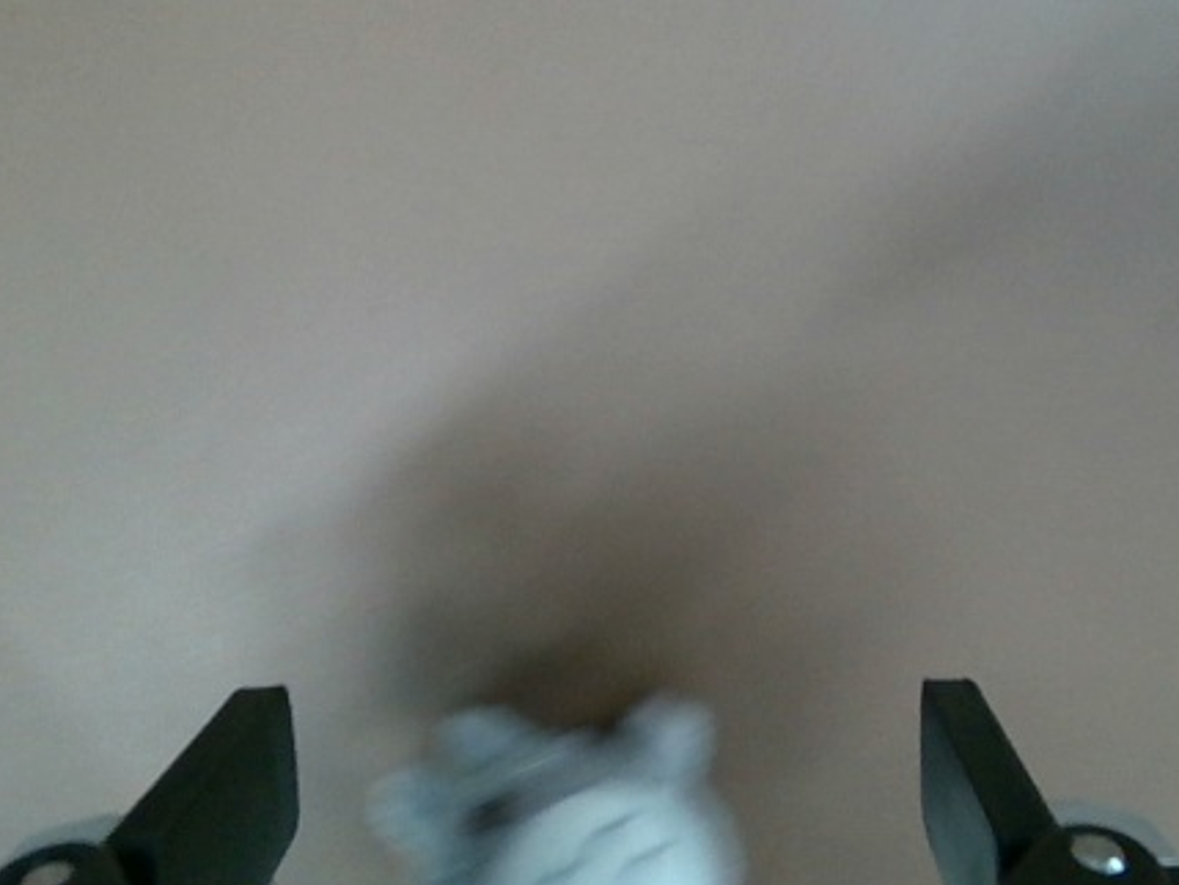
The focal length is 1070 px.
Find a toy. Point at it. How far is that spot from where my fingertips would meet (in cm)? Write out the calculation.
Where the fingertips would meet: at (609, 699), depth ≈ 16.4 cm
Toy: at (567, 847), depth ≈ 26.6 cm
Ahead = object depth - fingertip depth = 26.6 - 16.4 = 10.2 cm
Right of the fingertips ≈ -1.7 cm
Down from the fingertips ≈ 7.5 cm
Total distance = √(ahead² + right² + down²) = √(10.2² + (-1.7)² + 7.5²) = 12.8 cm
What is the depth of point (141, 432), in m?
0.35
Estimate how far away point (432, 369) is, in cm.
33.2
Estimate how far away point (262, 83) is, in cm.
32.7
